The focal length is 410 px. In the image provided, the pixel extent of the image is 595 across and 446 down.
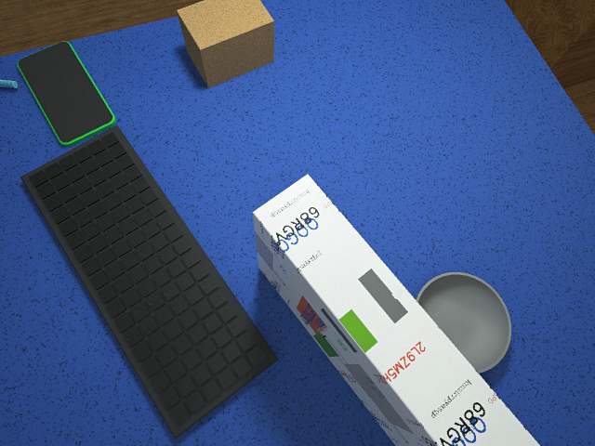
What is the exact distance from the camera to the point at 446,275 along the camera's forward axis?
1.536ft

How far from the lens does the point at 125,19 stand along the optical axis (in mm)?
1566

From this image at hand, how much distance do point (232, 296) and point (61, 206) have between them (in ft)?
0.76

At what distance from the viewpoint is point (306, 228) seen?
307 millimetres

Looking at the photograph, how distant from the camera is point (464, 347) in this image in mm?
470

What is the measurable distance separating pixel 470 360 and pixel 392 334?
0.23m

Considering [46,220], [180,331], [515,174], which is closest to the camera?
[180,331]

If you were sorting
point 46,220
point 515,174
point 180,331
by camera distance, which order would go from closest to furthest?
point 180,331 → point 46,220 → point 515,174

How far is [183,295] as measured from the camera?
459 millimetres

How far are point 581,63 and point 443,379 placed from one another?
160.3 cm

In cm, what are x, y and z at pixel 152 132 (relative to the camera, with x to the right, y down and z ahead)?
(-19.3, -12.0, 53.9)

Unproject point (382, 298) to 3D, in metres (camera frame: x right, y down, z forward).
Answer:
(0.061, 0.055, 0.293)

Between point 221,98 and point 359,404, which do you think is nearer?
point 359,404

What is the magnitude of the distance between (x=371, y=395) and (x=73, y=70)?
1.809 ft

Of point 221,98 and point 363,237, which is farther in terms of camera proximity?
point 221,98

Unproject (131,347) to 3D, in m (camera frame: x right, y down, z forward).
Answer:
(-0.178, 0.133, 0.437)

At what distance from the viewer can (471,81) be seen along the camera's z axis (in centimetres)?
60.0

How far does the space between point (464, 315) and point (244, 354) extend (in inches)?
10.28

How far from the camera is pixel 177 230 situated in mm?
480

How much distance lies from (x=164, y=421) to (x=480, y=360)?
350mm

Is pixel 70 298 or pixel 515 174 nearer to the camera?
pixel 70 298

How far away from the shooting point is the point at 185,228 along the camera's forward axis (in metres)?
0.48

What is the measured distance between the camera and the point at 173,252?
1.547 ft
